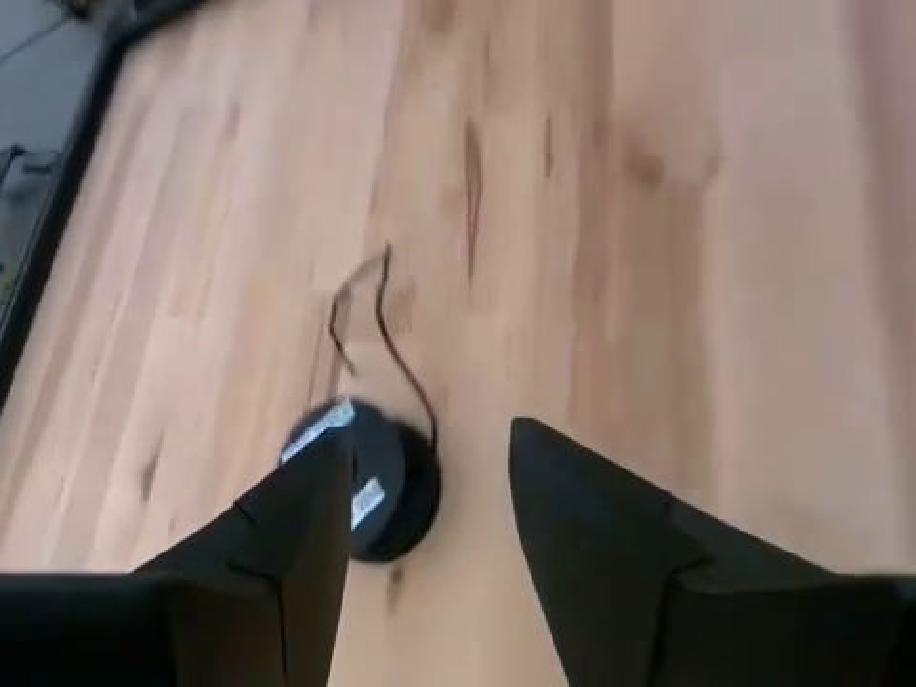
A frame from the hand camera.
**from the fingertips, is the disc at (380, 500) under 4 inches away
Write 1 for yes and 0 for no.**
0

